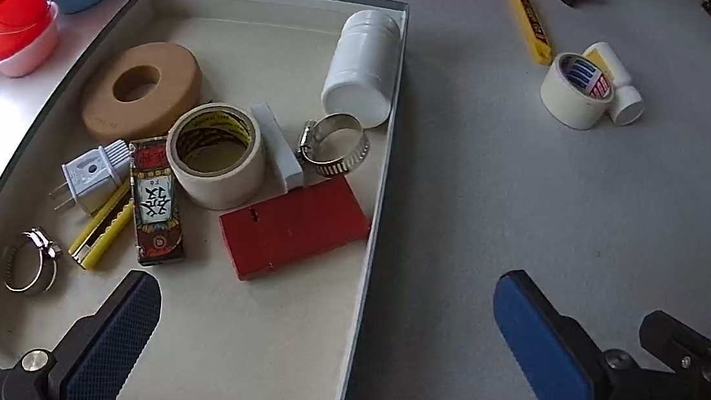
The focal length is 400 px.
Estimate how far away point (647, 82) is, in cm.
28.4
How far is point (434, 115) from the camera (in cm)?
24.9
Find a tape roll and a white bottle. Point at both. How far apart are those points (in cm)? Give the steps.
Tape roll: at (215, 147), depth ≈ 22.1 cm
White bottle: at (360, 82), depth ≈ 20.4 cm
Offset across the image ≈ 8.7 cm
Depth offset = 22.1 − 20.4 = 1.7 cm
Distance = √(offset across the image² + depth offset²) = √(8.7² + 1.7²) = 8.9 cm
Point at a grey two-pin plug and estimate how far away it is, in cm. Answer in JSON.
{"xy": [100, 170], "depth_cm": 19.3}
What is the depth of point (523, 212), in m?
0.21
